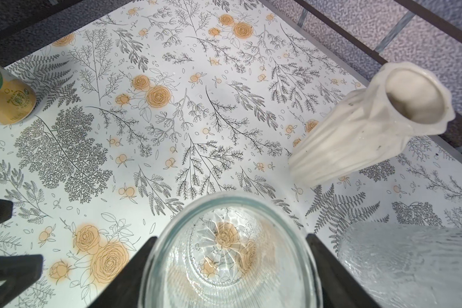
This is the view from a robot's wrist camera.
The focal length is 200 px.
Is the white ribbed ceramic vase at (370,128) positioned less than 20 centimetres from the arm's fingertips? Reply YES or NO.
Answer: YES.
